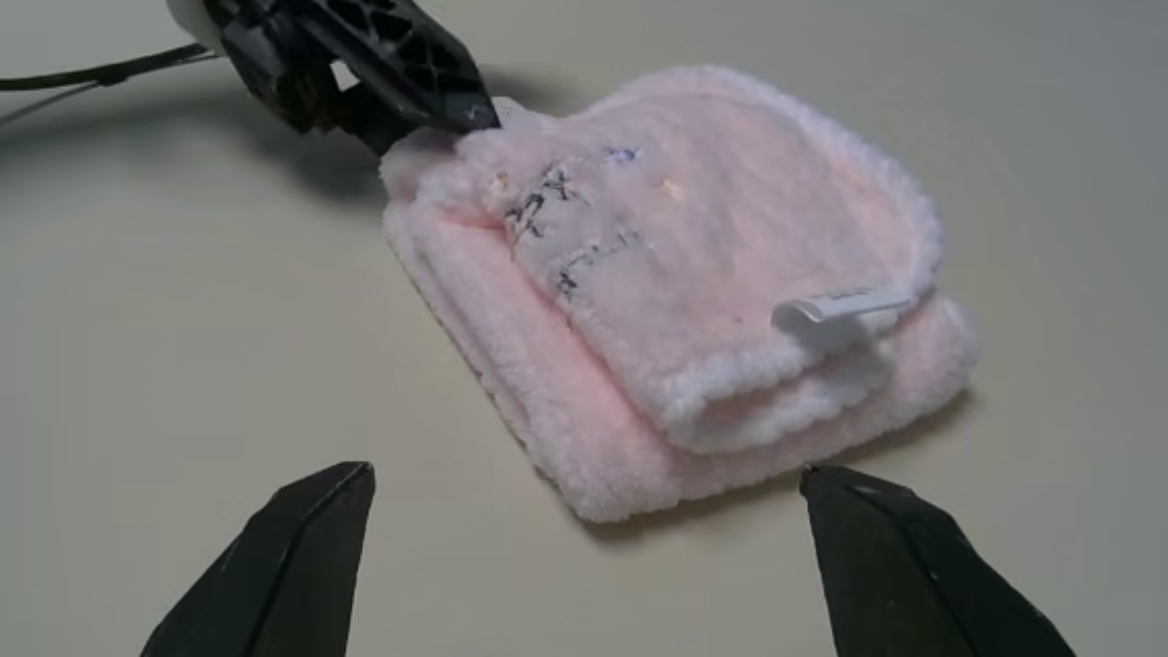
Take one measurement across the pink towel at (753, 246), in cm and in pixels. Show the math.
Real size ≈ 14.4 cm
Endpoints: (464, 353), (915, 187)
Apparent size = √((915 − 464)² + (353 − 187)²) = 481 px
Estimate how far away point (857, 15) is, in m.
0.476
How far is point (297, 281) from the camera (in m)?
0.258
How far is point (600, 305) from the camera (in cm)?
21.2
